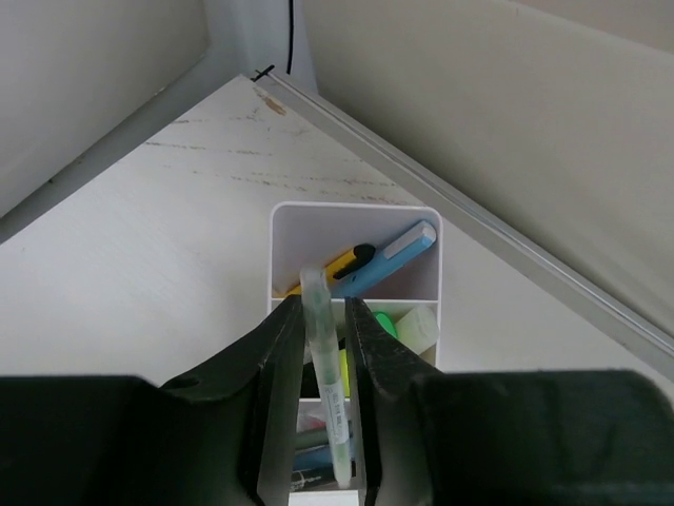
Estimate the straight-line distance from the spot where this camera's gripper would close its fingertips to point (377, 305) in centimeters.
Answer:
8.7

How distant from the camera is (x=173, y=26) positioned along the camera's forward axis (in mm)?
449

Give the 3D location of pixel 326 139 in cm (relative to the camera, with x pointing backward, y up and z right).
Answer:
(-42.0, 12.1, -1.3)

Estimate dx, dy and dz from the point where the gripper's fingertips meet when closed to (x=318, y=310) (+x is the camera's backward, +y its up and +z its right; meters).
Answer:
(0.017, 0.000, -0.001)

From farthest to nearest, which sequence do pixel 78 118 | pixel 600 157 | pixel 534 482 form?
pixel 78 118, pixel 600 157, pixel 534 482

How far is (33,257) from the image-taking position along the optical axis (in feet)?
1.11

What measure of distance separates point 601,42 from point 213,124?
13.03 inches

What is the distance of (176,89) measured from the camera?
50.4 cm

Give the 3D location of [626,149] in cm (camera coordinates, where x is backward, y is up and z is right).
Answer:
(-28.4, 7.6, 19.9)

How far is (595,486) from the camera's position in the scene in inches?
1.13

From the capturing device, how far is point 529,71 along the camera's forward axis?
0.975ft

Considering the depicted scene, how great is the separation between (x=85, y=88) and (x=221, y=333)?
0.947 feet

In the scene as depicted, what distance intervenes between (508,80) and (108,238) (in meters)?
0.35

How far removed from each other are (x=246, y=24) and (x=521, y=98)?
397 millimetres

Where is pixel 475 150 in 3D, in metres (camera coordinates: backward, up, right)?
(-0.391, 0.104, 0.129)

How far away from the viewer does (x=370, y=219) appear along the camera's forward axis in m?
0.24

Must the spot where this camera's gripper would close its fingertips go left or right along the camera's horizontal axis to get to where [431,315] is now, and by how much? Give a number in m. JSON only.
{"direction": "right", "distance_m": 0.057}

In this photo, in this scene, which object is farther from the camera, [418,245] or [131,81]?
[131,81]

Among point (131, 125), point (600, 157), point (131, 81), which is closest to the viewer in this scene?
point (600, 157)

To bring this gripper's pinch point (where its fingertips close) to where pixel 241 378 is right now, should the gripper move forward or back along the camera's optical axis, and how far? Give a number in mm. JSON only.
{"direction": "back", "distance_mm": 73}

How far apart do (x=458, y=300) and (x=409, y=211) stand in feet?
0.51

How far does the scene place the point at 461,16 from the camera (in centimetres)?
30.8

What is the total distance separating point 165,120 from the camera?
507 millimetres

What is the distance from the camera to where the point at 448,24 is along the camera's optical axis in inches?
12.67

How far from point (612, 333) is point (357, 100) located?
355 millimetres

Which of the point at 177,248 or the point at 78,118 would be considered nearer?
the point at 177,248

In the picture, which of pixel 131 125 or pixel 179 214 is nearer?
pixel 179 214
